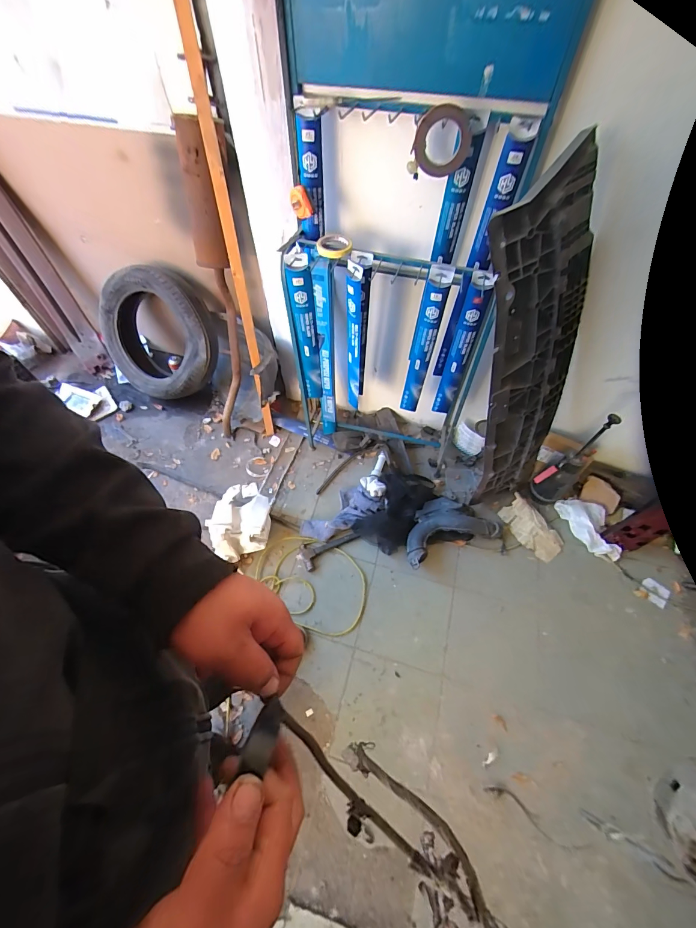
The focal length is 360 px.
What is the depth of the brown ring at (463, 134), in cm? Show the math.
Endpoints: (441, 104), (441, 178)
Actual span ≈ 17.5 cm
Span in the image = 178 - 104 = 74 px
Distance from the camera = focal length * actual span / span in the image = 360 * 17.5 / 74 = 85.1 cm
